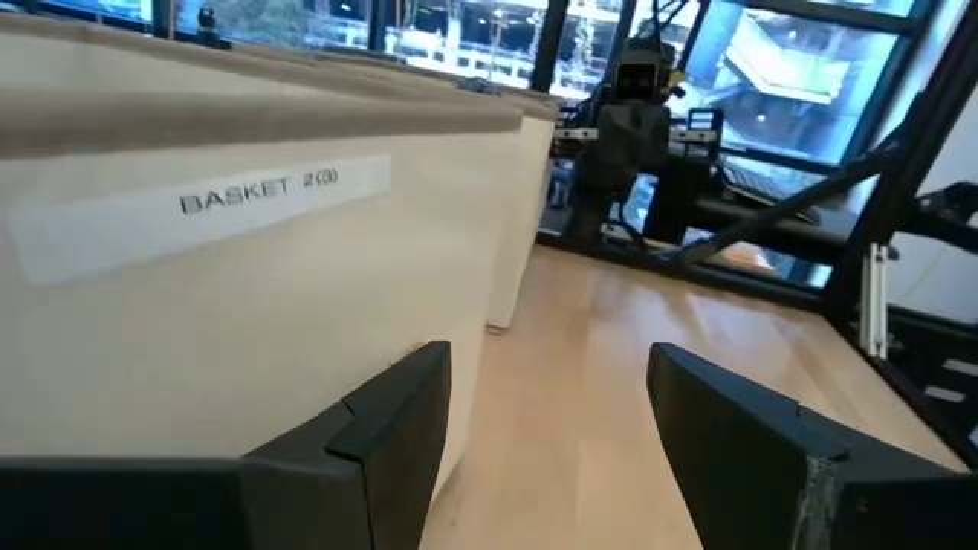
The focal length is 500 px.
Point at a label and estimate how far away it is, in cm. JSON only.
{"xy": [83, 237], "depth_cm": 7.2}
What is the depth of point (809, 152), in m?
2.729
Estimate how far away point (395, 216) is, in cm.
14.0
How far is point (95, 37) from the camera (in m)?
0.331
